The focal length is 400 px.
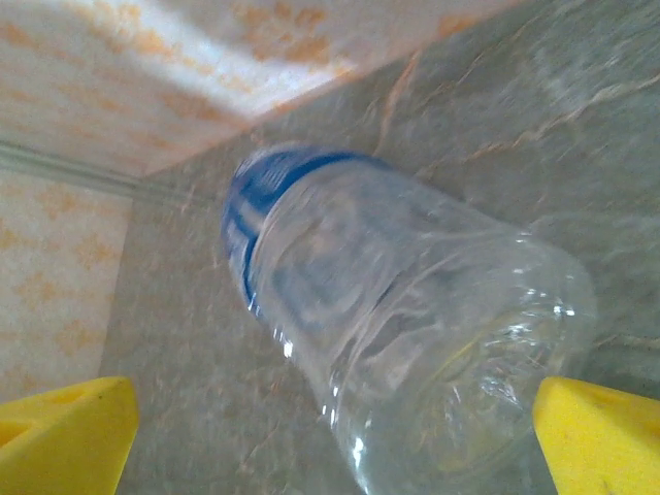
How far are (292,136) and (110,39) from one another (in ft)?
0.380

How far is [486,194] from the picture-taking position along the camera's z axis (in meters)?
0.134

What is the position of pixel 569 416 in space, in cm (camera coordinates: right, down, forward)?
(4.8, 3.5, 8.0)

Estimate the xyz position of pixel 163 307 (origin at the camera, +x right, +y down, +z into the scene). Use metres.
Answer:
(-0.166, 0.062, 0.390)

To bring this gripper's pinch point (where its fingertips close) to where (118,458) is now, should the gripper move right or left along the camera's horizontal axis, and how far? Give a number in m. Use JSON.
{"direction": "left", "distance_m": 0.047}

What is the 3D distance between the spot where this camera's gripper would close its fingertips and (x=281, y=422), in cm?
12.5

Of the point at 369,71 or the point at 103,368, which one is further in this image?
the point at 103,368

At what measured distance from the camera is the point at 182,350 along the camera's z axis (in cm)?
32.9

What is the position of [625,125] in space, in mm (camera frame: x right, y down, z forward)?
(77, -31, 105)

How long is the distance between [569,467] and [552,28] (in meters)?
0.124

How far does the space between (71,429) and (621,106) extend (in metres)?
0.146

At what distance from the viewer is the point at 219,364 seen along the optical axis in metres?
0.270

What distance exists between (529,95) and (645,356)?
0.082 m

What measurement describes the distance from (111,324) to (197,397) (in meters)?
0.357

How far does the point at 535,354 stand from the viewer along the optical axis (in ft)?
0.368

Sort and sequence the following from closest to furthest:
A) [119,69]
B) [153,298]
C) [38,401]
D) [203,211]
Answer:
1. [38,401]
2. [119,69]
3. [203,211]
4. [153,298]

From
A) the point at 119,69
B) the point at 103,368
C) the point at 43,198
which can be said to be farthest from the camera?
the point at 43,198

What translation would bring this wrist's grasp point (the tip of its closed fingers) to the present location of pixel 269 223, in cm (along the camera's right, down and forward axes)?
(-2.0, -4.1, 2.8)

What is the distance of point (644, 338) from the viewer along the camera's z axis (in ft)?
0.307

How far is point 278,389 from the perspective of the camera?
0.685 feet

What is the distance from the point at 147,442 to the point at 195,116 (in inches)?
11.38

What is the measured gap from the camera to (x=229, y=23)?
194 mm

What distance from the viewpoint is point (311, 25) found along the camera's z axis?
18.4cm

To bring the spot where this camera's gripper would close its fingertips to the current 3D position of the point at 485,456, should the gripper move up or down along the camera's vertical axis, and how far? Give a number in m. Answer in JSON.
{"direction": "down", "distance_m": 0.028}

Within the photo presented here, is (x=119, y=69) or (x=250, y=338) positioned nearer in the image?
(x=250, y=338)

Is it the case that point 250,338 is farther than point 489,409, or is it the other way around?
point 250,338

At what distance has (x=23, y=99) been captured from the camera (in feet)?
1.188
